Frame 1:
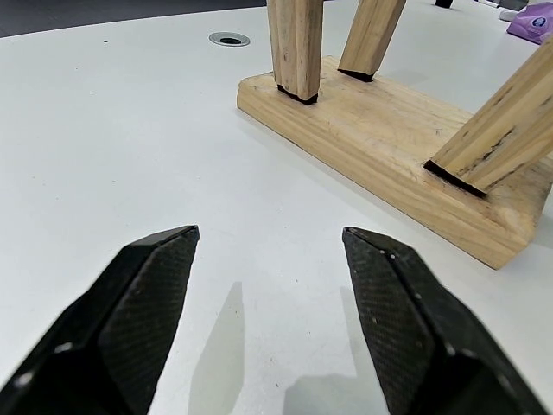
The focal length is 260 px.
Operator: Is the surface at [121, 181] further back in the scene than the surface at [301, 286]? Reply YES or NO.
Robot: YES.
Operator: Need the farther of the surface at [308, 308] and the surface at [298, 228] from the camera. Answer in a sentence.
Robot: I think the surface at [298, 228].
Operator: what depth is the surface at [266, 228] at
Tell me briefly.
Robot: Approximately 0.171 m.
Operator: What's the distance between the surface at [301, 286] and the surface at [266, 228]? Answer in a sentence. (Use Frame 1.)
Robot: They're about 0.044 m apart.
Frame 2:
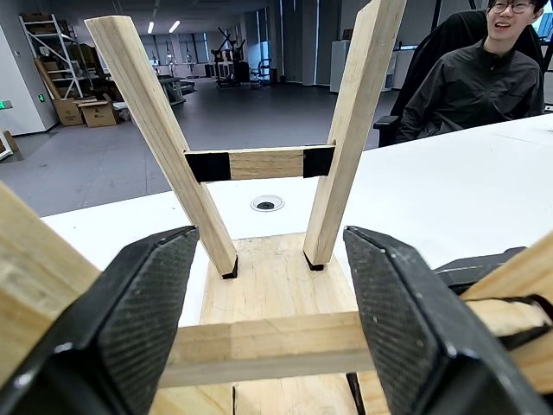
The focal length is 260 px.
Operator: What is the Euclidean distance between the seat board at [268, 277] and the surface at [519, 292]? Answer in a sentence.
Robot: My estimate is 0.203 m.
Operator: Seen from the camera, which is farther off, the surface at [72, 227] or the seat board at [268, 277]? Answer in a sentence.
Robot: The surface at [72, 227] is further.
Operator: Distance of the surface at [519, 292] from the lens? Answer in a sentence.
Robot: It's roughly 0.067 m from the lens.
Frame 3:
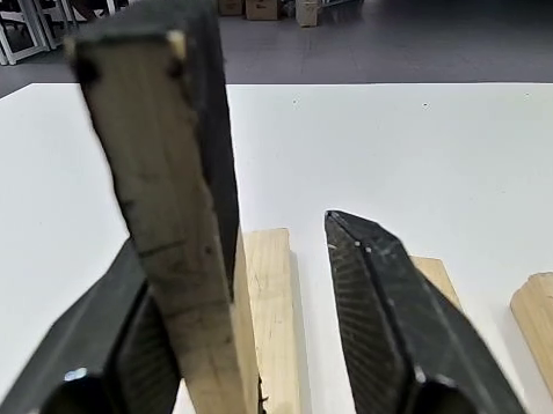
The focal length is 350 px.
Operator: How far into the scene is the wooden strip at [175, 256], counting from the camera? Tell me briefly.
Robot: 0.058 m, roughly.
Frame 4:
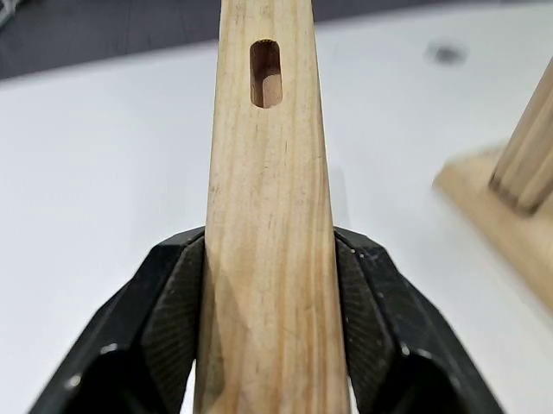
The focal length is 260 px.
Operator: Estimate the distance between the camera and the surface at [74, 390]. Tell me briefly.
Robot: About 0.109 m.
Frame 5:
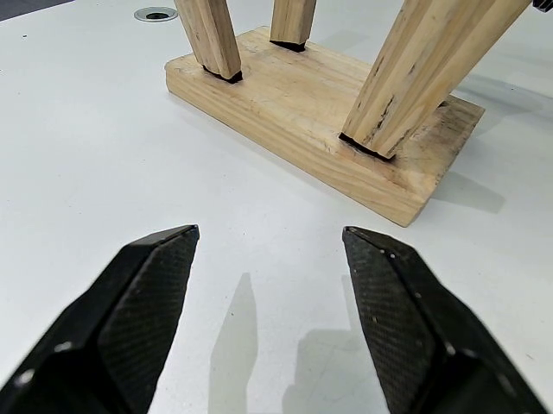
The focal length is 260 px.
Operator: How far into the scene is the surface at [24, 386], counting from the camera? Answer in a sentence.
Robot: I'd say 0.100 m.
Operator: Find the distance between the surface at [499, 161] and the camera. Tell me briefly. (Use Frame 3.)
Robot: Somewhere near 0.299 m.
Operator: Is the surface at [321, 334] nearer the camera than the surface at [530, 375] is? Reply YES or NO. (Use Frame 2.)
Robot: NO.
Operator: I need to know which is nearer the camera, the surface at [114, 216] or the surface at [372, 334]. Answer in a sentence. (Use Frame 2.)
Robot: The surface at [372, 334] is closer to the camera.
